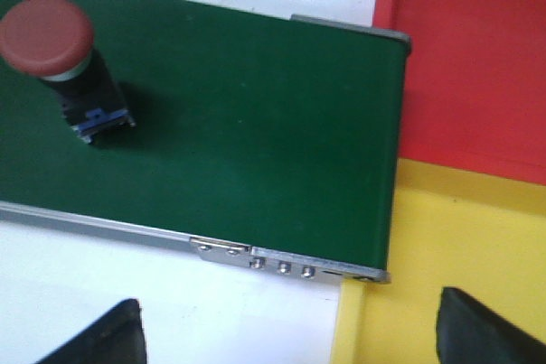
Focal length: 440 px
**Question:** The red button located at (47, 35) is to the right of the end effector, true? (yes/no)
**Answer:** No.

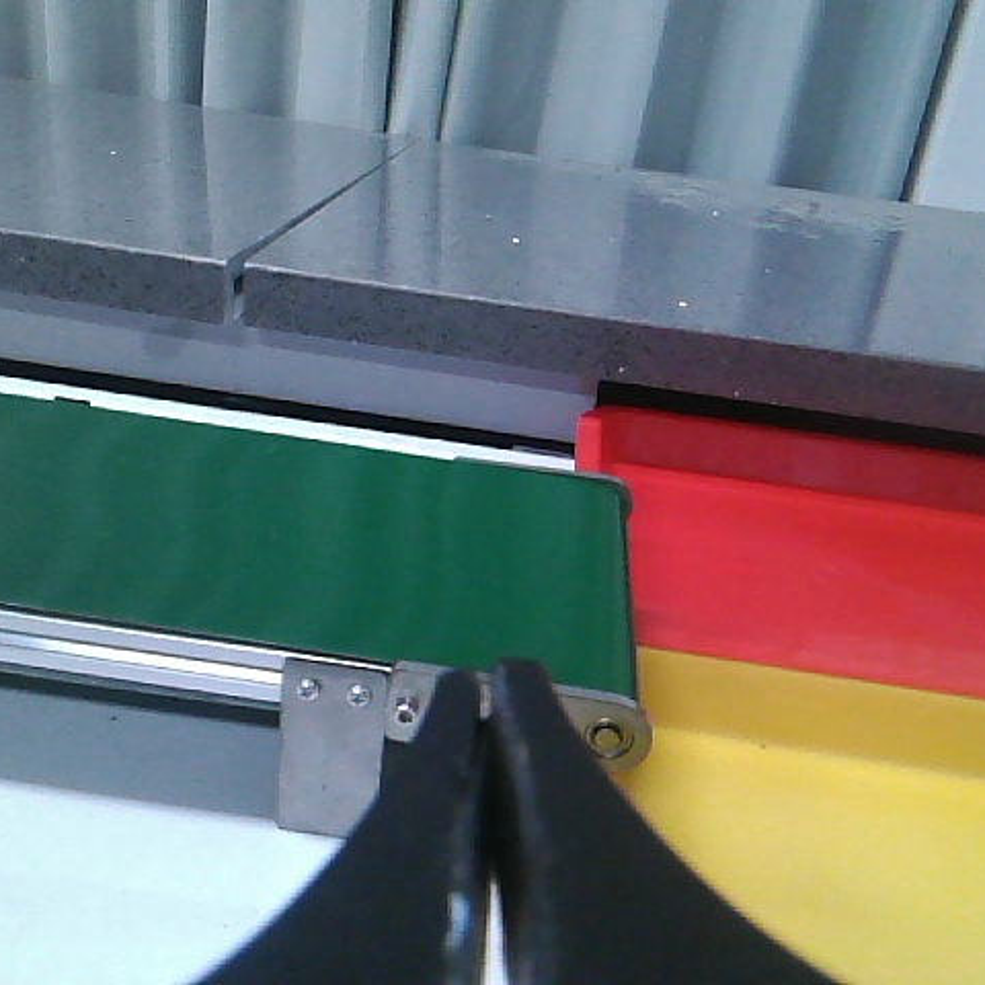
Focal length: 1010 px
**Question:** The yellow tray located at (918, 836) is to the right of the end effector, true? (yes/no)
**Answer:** Yes.

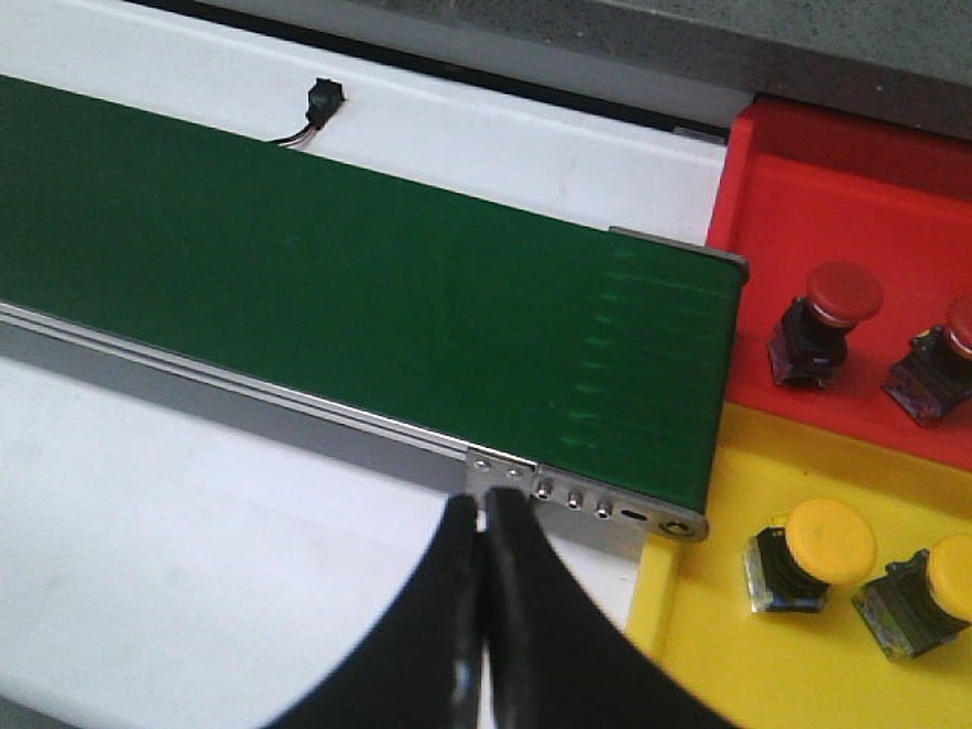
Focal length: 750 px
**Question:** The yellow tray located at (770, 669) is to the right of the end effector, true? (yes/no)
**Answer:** Yes.

